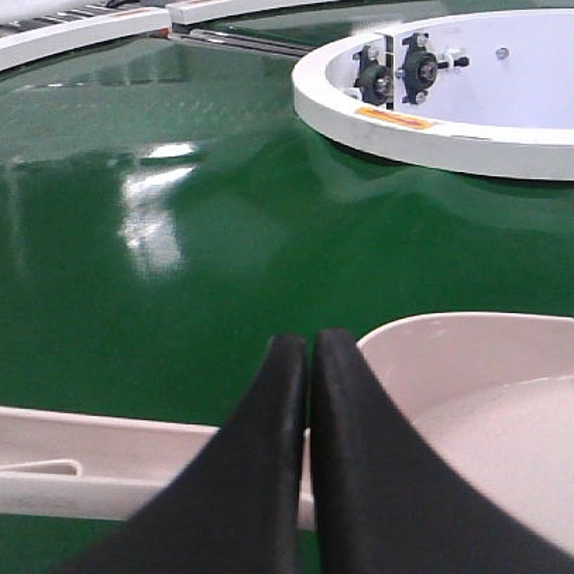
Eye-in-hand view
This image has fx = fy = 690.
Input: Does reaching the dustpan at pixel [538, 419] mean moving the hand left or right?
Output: For the dustpan at pixel [538, 419], it's right.
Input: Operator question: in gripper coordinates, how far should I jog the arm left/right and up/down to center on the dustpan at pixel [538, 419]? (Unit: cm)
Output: Move the gripper 10.8 centimetres to the right and 13.9 centimetres down.
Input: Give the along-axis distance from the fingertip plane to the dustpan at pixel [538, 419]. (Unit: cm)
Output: The dustpan at pixel [538, 419] is 16.2 centimetres ahead.
